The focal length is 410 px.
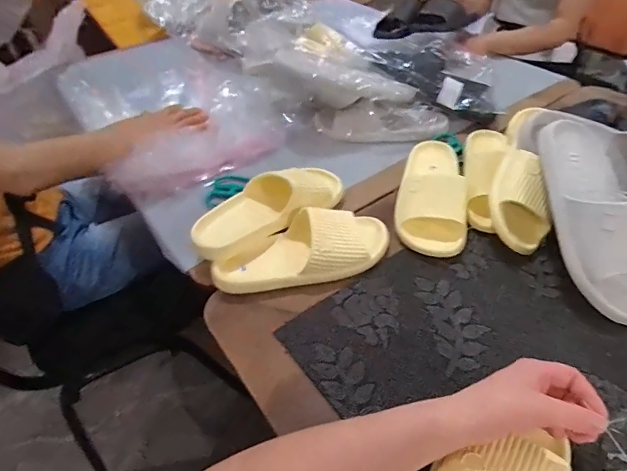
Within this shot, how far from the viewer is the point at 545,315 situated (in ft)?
1.666

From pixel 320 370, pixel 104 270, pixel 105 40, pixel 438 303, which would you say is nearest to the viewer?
pixel 320 370

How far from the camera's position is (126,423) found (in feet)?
3.907

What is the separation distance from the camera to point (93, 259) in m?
0.849

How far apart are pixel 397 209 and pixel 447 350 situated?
23.9cm

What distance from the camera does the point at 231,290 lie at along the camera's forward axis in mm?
566

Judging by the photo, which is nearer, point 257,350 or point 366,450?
point 366,450

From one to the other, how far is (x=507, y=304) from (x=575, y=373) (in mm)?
175

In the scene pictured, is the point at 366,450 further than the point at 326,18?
No

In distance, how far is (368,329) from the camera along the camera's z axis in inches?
19.98

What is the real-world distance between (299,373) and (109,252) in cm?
57.5

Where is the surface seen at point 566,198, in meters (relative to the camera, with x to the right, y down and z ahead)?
(0.326, -0.046, 0.515)

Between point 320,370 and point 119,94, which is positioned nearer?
point 320,370

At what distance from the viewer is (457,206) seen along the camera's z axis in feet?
1.952

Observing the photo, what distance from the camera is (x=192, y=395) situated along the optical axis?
1251 mm

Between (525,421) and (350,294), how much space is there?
10.69 inches

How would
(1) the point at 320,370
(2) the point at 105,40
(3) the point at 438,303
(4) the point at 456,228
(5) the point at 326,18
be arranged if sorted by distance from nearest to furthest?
(1) the point at 320,370 < (3) the point at 438,303 < (4) the point at 456,228 < (5) the point at 326,18 < (2) the point at 105,40

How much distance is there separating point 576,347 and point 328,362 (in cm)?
30.4

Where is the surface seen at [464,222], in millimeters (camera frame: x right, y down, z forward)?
(221, -18, 592)

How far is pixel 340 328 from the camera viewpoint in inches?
20.25

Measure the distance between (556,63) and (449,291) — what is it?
1.059 metres

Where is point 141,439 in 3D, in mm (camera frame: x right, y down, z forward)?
(-494, 590, 1188)

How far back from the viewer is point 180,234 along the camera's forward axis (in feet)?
2.333
